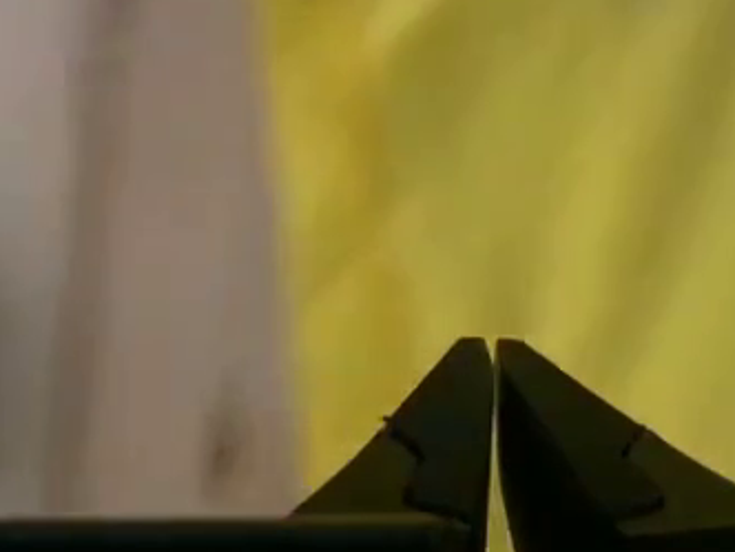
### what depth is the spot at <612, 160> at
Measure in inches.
Looks like 6.5 in.

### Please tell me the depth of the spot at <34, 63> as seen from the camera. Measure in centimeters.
Depth: 21.5 cm.

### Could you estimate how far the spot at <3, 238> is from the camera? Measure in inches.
I'd estimate 7.9 in.

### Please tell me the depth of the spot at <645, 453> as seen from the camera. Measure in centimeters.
It's 6.8 cm away.

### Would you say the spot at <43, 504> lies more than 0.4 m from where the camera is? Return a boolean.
false

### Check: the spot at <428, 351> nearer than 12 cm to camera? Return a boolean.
false

